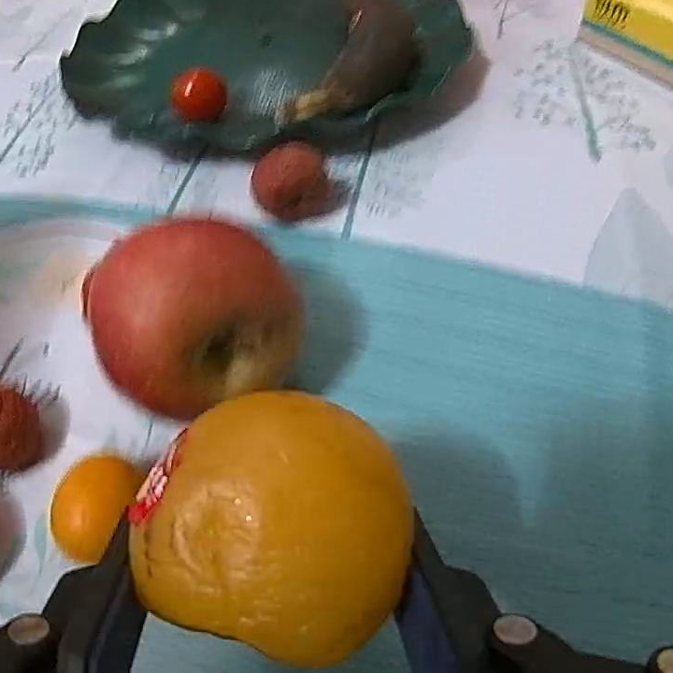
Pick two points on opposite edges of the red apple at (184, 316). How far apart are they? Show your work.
Real span ~ 6.1 cm
Opposite edges: (94, 349), (294, 277)
Apparent span = sqrt((294 - 94)**2 + (349 - 277)**2) = 213 px
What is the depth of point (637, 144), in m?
0.24
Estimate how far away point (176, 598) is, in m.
0.09
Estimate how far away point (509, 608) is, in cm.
15.1
